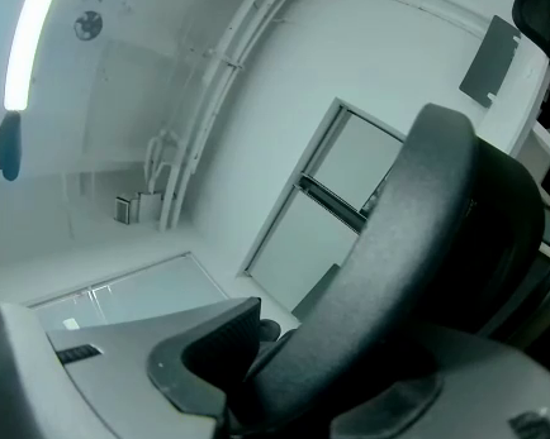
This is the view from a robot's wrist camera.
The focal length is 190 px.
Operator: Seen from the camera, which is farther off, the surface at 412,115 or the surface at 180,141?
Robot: surface at 180,141
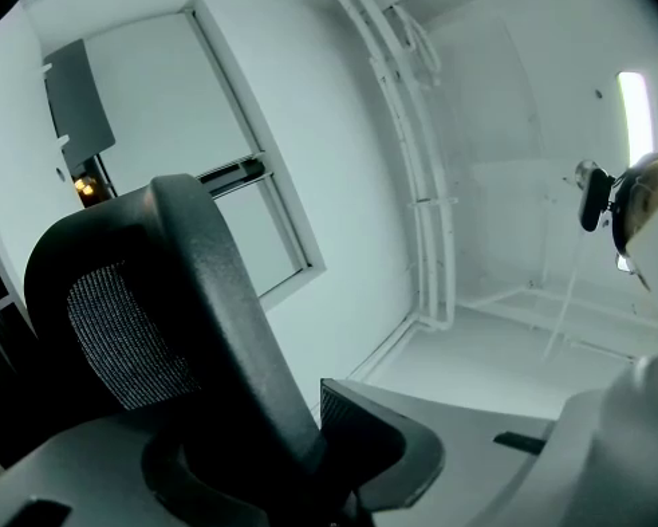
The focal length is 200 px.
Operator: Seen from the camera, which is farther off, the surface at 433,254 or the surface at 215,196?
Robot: surface at 433,254
